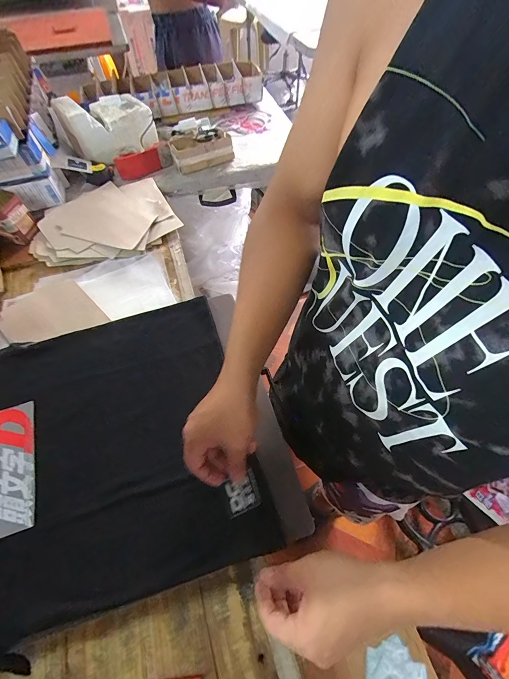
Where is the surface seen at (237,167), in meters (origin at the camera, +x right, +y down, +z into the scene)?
(-0.053, -0.526, 0.916)

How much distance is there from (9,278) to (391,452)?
0.895m

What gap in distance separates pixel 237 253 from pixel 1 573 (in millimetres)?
1180

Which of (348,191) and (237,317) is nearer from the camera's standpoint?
(348,191)

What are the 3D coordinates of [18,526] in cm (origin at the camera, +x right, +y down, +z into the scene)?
(-28.6, 22.7, 36.4)

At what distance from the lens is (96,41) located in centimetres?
121.2

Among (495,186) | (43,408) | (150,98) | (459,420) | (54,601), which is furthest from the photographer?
(150,98)

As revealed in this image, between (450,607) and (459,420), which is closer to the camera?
(459,420)

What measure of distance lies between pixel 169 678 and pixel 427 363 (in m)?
0.519

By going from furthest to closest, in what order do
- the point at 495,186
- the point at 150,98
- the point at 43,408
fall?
the point at 150,98, the point at 43,408, the point at 495,186

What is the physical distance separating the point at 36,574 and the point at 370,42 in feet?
1.892

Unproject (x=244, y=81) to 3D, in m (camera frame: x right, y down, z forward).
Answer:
(-0.037, -0.930, 1.080)

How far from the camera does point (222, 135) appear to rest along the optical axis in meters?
0.902

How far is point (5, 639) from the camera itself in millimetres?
314

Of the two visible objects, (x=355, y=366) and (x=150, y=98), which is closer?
(x=355, y=366)

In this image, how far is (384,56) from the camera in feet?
0.623

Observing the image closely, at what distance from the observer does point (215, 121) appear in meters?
1.088

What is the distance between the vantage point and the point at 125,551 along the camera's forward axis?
0.352 m

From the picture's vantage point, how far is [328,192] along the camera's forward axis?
236mm

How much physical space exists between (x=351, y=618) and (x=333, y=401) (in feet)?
0.613

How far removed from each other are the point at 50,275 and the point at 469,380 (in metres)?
0.854

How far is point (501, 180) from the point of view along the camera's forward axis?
0.142m

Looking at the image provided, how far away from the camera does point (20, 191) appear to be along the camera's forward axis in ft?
2.505
